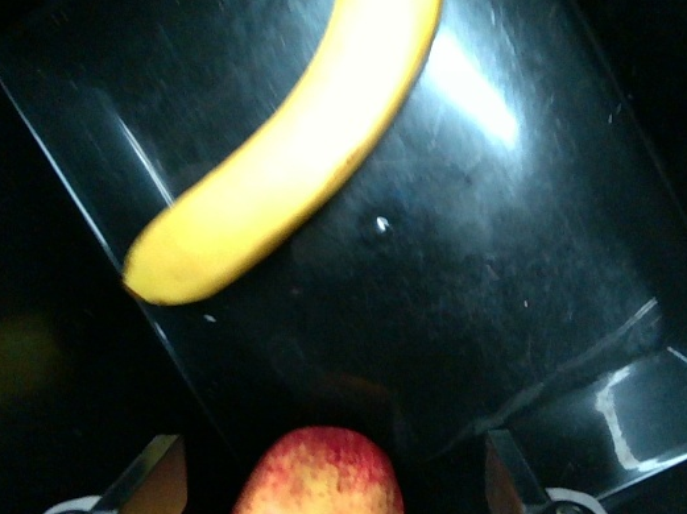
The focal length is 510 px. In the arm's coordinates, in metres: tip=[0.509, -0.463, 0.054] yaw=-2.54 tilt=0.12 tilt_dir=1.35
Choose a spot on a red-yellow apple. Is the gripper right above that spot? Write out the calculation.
Red-yellow apple: at (321, 498)
Going straight down, the gripper lands at: (359, 370)
Gap right in the image: about -0.009 m
Gap up in the image: about -0.028 m
Image right, in the arm's axes = (cos(yaw), sin(yaw)) = (cos(-2.54), sin(-2.54)) = (-0.824, -0.566)
Image up, in the arm's axes = (-sin(yaw), cos(yaw)) = (0.566, -0.824)
Move = gap right * image right + gap up * image up = -0.009 * (-0.824, -0.566) + (-0.028) * (0.566, -0.824) = (-0.008, 0.028) m
New position = tip + move = (0.509, -0.463) + (-0.008, 0.028) = (0.501, -0.435) m
Length of the move = sqrt((-0.008)^2 + 0.028^2) = 0.029 m
Lined up (within 0.02 m)? 0.029 >= 0.02, so no
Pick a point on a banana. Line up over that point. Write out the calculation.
Banana: at (239, 212)
Going straight down, the gripper lands at: (359, 370)
Gap right in the image: about -0.038 m
Gap up in the image: about 0.072 m
Image right, in the arm's axes = (cos(yaw), sin(yaw)) = (cos(-2.54), sin(-2.54)) = (-0.824, -0.566)
Image up, in the arm's axes = (-sin(yaw), cos(yaw)) = (0.566, -0.824)
Move = gap right * image right + gap up * image up = -0.038 * (-0.824, -0.566) + 0.072 * (0.566, -0.824) = (0.072, -0.038) m
New position = tip + move = (0.509, -0.463) + (0.072, -0.038) = (0.581, -0.501) m
Length of the move = sqrt(0.072^2 + (-0.038)^2) = 0.081 m
Already lined up (within 0.02 m)? 0.081 >= 0.02, so no
